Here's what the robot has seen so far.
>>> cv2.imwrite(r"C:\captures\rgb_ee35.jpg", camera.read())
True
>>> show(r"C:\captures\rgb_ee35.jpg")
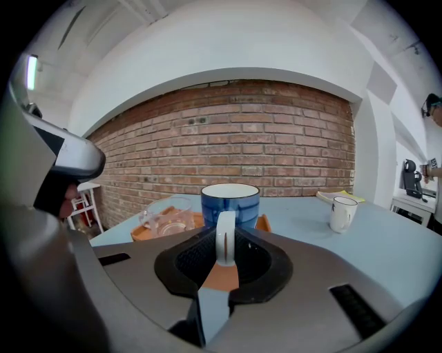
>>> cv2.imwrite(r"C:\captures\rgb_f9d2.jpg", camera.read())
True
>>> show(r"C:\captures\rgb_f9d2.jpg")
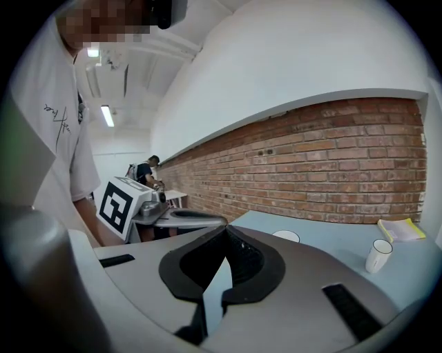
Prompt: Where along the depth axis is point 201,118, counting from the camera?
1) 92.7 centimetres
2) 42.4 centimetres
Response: 1)

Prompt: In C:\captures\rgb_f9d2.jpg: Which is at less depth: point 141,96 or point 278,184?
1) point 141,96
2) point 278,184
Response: 2)

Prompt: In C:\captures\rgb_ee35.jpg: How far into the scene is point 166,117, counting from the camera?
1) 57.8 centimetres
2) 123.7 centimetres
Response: 1)

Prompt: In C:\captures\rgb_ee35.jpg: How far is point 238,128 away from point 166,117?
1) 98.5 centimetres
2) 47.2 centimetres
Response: 2)

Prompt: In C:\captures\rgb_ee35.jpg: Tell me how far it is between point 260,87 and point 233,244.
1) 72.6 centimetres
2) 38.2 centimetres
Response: 1)

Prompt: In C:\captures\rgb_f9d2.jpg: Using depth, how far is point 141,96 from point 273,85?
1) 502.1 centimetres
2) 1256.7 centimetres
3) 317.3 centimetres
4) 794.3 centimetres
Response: 3)

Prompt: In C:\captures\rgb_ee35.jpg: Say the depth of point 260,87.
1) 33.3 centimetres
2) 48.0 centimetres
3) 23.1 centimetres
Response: 2)

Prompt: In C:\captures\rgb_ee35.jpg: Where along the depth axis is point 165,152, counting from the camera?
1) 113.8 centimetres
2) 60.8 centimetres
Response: 2)

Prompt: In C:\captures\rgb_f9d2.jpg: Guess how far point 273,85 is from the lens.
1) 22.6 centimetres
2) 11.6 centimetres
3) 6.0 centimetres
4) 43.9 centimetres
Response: 4)

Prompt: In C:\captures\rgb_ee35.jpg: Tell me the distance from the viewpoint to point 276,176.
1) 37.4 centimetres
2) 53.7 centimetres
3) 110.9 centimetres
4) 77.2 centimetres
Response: 2)

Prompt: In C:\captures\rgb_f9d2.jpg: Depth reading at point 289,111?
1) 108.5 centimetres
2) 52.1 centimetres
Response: 2)

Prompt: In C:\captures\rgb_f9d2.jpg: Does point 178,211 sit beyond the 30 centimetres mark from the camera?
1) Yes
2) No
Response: 2)

